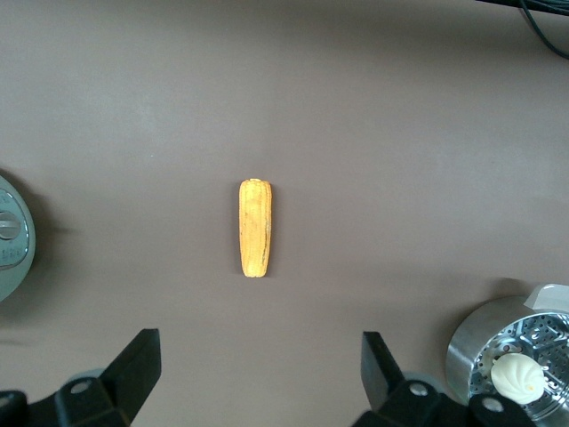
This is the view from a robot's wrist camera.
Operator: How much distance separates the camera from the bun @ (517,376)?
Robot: 55.0 cm
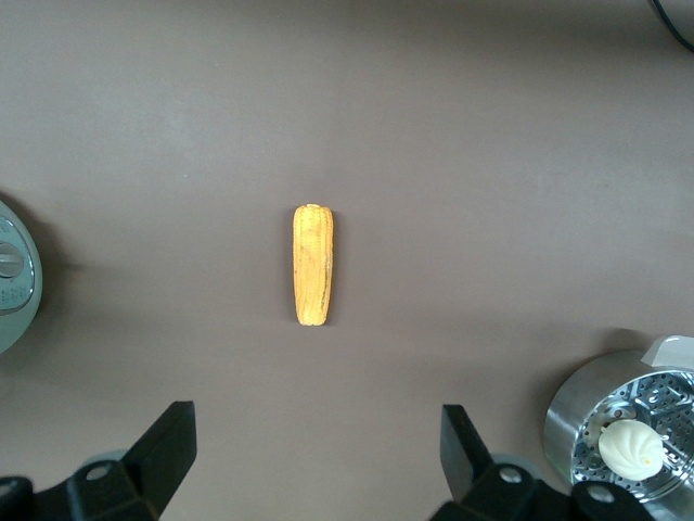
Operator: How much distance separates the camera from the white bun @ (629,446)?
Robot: 55.3 cm
